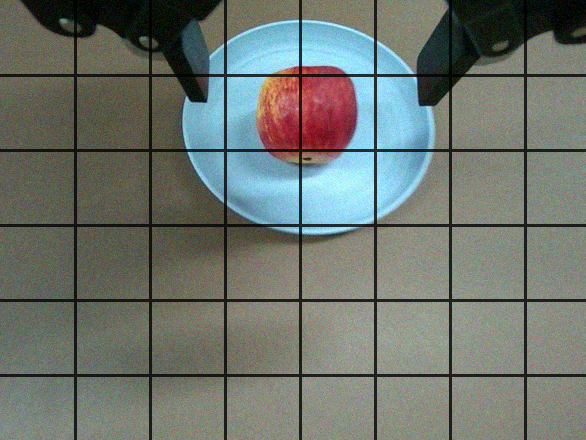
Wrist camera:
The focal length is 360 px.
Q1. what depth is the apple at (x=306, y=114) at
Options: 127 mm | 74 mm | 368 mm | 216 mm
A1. 216 mm

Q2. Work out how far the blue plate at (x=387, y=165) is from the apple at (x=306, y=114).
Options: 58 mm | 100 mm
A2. 100 mm

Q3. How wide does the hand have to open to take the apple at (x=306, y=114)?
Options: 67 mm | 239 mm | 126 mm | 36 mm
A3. 67 mm

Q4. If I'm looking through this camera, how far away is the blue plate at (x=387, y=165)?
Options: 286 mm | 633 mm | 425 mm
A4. 286 mm

